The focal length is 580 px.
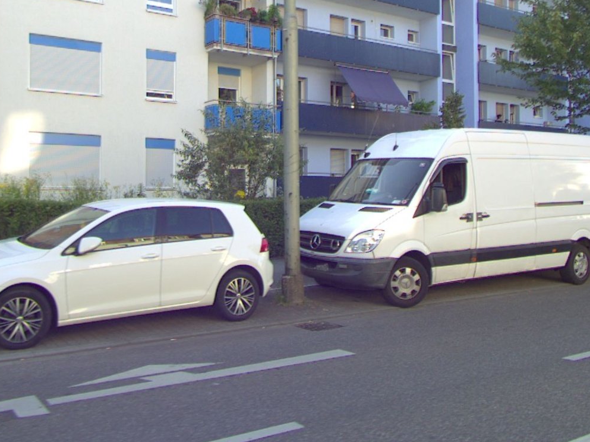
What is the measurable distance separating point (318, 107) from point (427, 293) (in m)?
14.9

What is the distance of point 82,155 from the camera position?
57.6 feet

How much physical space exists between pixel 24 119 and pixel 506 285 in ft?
44.2

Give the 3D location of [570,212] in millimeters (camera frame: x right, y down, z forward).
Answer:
(4800, -181, 11103)

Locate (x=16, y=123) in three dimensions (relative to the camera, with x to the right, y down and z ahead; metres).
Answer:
(-8.19, -2.75, 16.16)

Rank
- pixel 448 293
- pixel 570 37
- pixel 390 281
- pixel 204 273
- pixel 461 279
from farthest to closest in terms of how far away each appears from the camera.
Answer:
pixel 570 37, pixel 461 279, pixel 448 293, pixel 390 281, pixel 204 273

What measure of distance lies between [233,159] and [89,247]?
8.69 metres

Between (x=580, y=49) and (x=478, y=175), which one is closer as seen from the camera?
(x=478, y=175)

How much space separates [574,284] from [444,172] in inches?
110

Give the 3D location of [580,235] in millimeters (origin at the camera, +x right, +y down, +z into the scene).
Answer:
(5198, 226, 11665)

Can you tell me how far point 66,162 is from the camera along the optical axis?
1725 cm

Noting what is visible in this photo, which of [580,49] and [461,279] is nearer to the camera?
[461,279]

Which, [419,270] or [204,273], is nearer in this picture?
[204,273]

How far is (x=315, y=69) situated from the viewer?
2444 cm

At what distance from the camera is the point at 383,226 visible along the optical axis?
840 centimetres

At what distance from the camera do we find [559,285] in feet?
34.1

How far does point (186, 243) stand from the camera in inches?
270

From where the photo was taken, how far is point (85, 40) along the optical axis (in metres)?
17.4

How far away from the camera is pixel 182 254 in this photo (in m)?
6.79

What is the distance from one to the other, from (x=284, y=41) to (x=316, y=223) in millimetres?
2593

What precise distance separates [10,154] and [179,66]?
633 cm

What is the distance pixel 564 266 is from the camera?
11.2 meters

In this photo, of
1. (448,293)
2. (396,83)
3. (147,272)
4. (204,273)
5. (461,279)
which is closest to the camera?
(147,272)
